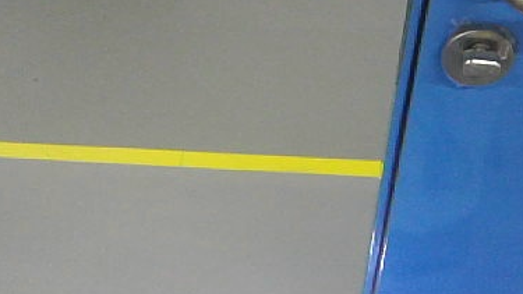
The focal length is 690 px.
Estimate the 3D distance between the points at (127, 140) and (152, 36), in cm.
43.4
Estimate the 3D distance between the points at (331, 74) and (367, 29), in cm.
22.0
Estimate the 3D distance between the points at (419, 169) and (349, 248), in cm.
94.9
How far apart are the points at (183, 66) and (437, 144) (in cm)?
148.7
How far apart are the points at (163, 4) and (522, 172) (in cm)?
177.4
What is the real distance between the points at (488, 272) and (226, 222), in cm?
95.3
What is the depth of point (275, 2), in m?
2.21
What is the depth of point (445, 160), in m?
0.62
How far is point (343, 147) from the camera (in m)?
1.78
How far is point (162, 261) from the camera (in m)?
1.55
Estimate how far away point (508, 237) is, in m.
0.69
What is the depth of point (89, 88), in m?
1.97
